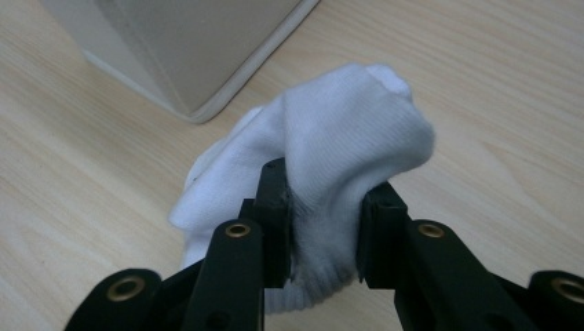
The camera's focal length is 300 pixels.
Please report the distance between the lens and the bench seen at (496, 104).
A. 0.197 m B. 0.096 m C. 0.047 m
A. 0.197 m

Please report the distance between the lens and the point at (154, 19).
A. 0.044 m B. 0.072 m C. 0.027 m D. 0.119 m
D. 0.119 m

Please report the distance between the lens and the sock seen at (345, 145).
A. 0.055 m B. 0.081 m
B. 0.081 m

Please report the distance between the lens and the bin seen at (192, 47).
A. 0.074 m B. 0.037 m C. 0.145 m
C. 0.145 m

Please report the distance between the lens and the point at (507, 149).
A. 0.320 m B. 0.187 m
B. 0.187 m

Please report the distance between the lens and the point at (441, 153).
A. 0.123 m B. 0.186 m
B. 0.186 m

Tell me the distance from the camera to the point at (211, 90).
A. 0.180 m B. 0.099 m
A. 0.180 m

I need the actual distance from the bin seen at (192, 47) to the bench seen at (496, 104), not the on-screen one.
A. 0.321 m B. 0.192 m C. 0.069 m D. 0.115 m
B. 0.192 m

